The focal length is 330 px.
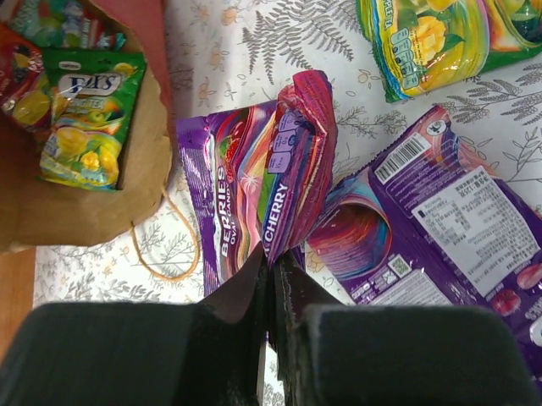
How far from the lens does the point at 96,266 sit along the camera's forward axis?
0.404 meters

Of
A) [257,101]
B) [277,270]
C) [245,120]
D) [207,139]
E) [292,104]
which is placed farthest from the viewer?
[257,101]

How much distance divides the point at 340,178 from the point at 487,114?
0.105m

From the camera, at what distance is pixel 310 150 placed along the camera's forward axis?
12.0cm

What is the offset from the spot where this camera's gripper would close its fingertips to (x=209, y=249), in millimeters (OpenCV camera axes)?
(-38, 7, 49)

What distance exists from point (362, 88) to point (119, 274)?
0.324m

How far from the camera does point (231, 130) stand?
0.598 feet

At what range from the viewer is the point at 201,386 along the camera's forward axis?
31 millimetres

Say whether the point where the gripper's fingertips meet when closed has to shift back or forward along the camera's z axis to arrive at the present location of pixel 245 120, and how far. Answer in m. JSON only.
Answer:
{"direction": "forward", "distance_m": 0.029}

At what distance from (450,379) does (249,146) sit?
14.7cm

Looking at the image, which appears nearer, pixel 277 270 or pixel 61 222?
pixel 277 270

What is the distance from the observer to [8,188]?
375 mm

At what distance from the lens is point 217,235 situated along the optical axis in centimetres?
19.0

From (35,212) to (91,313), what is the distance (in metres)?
0.411

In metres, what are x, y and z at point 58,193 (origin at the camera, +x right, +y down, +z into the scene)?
(-0.264, -0.017, 0.402)

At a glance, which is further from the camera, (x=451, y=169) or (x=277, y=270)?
(x=451, y=169)

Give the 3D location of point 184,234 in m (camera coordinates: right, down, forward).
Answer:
(-0.091, 0.028, 0.335)

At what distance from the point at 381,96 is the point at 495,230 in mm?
122

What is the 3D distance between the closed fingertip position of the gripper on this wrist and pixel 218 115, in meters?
0.095

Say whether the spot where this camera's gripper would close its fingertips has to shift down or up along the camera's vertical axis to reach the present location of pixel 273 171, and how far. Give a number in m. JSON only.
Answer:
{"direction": "up", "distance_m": 0.032}

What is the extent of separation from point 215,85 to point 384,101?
0.168 m

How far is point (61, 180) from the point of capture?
402mm

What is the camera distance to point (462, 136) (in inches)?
8.62

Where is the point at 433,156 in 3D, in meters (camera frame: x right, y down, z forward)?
(0.095, -0.030, 0.197)

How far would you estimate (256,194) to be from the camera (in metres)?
0.151

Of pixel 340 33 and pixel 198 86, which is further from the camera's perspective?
pixel 198 86

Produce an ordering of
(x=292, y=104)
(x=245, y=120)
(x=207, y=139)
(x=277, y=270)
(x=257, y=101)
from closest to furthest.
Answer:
(x=277, y=270) → (x=292, y=104) → (x=245, y=120) → (x=207, y=139) → (x=257, y=101)
